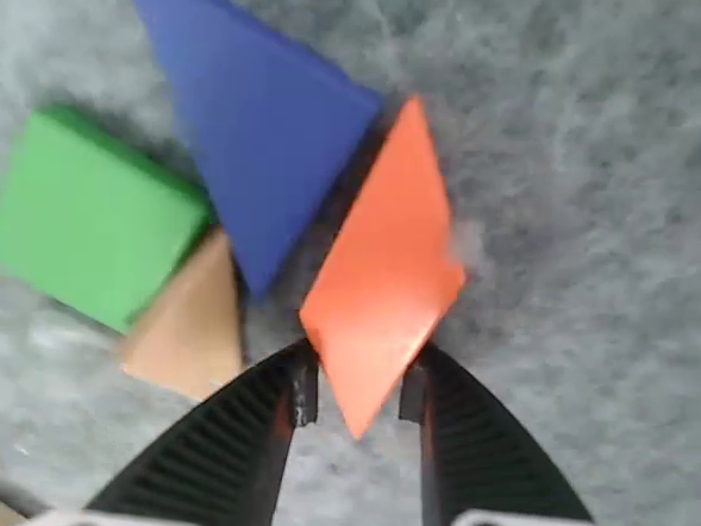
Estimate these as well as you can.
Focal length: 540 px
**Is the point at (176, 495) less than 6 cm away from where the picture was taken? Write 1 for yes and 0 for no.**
0

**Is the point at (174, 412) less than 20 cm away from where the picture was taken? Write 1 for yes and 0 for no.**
1

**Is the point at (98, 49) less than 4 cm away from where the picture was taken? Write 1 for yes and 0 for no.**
0

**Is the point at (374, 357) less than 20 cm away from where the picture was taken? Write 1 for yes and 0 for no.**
1

